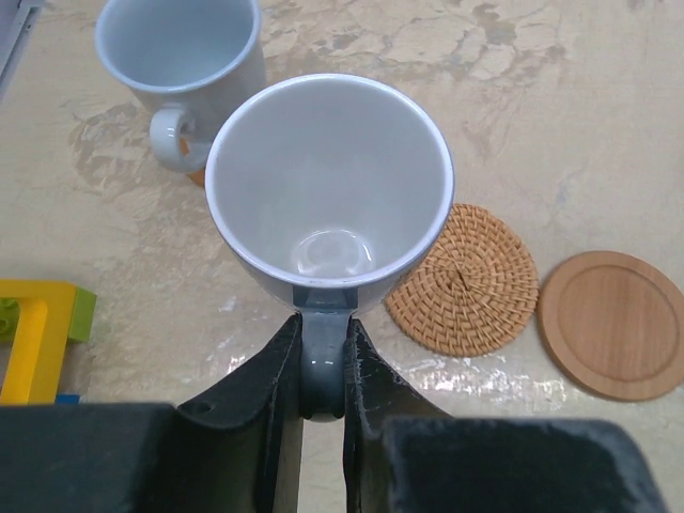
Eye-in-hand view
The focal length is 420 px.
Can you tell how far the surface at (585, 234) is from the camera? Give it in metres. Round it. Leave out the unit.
0.27
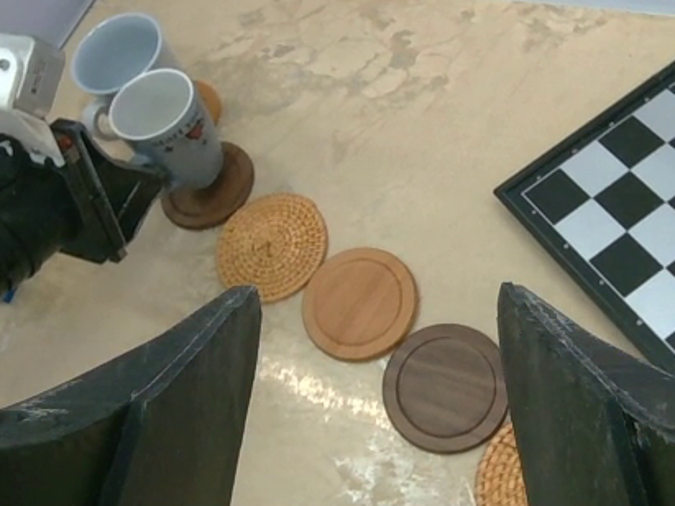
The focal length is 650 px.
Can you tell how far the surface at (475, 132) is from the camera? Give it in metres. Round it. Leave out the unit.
0.53
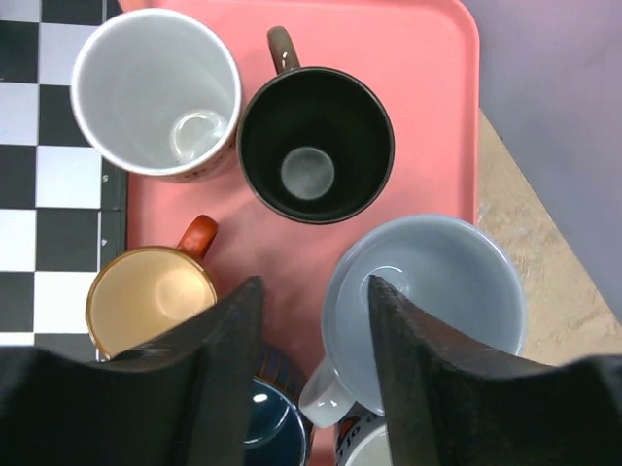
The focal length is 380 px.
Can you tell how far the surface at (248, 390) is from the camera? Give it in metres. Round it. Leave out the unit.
0.11
